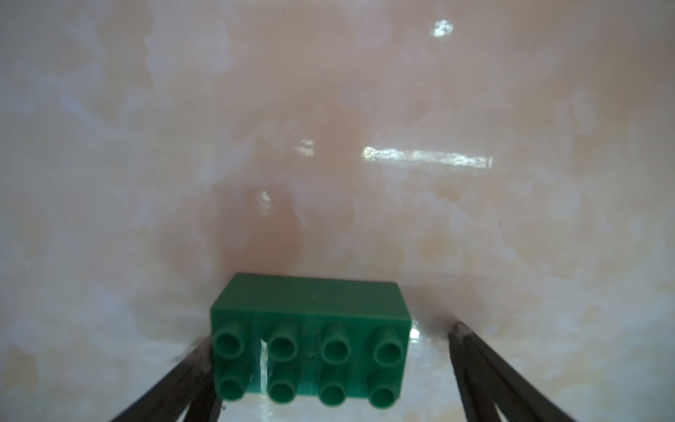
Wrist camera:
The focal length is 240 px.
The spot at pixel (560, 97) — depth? 3.2 inches
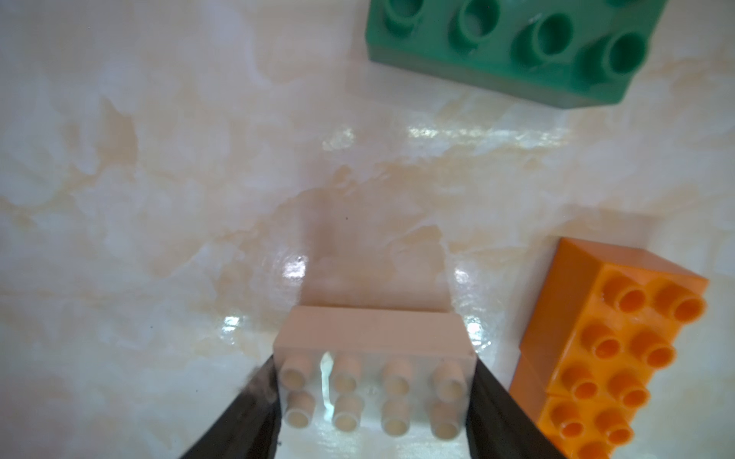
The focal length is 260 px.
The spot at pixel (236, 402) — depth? 2.5 inches
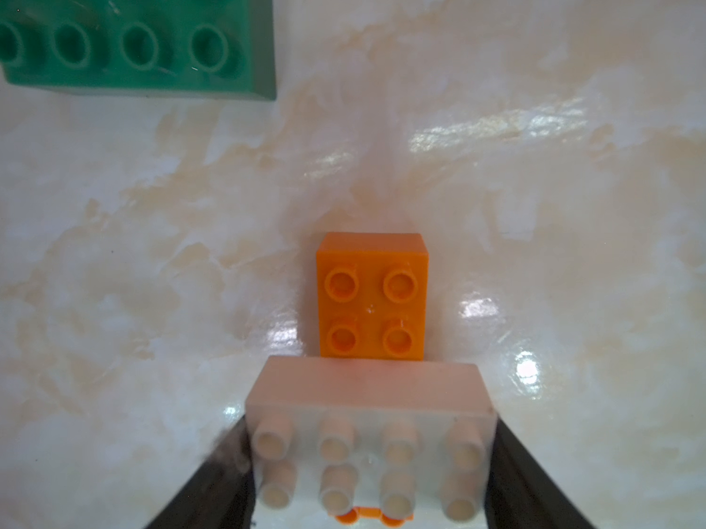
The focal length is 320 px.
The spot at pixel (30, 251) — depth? 4.3 inches
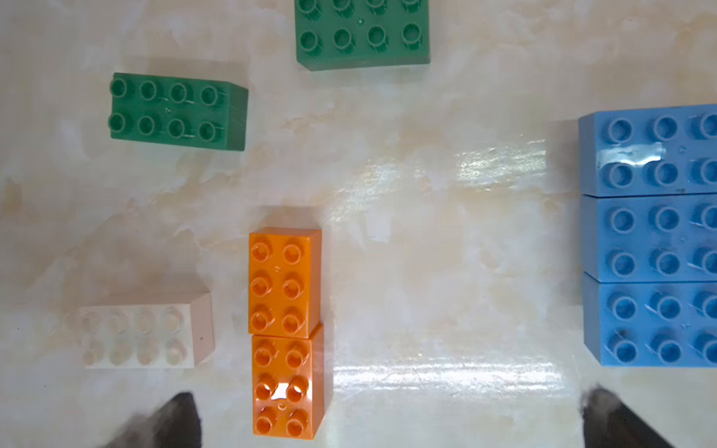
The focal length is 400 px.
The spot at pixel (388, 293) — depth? 8.4 inches
